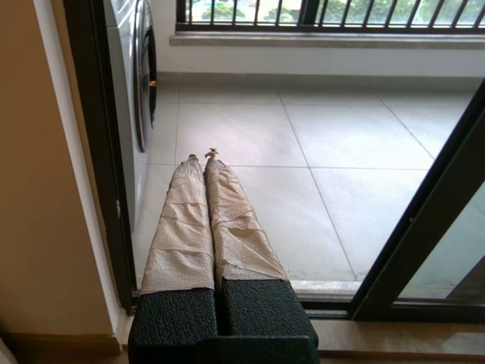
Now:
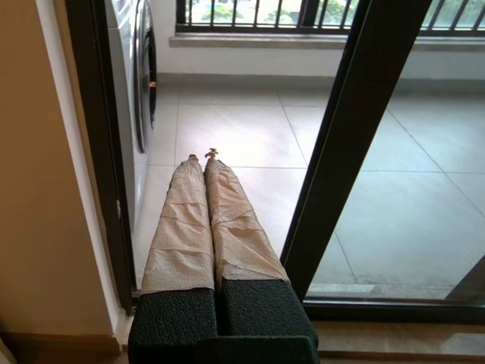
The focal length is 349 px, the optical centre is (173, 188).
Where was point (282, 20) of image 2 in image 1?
[283, 18]
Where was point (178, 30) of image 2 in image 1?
[178, 29]
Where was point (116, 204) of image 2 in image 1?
[116, 204]
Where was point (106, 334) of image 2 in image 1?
[106, 334]
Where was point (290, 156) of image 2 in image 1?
[290, 155]
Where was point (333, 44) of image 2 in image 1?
[334, 42]
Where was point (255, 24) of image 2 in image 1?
[255, 23]
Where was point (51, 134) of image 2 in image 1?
[49, 134]
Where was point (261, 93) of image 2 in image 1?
[261, 92]
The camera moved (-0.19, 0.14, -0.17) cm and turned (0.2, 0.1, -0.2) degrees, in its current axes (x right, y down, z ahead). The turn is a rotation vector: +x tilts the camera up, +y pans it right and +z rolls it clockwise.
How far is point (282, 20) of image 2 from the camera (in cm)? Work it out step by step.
Same point in image 1: (283, 18)
Lens distortion: small
Corrected for the turn = (283, 18) rotated by (-0.2, -0.1, 0.2) degrees = (283, 20)
Parallax in x = 283 - 282 = 1 px, too small to triangulate
Depth ≈ 187.6 cm
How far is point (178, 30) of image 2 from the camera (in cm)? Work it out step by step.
Same point in image 1: (178, 29)
Lens distortion: small
Corrected for the turn = (178, 29) rotated by (-0.2, -0.1, 0.2) degrees = (178, 30)
Parallax in x = 178 - 178 = 0 px, too small to triangulate
Depth ≈ 188.0 cm
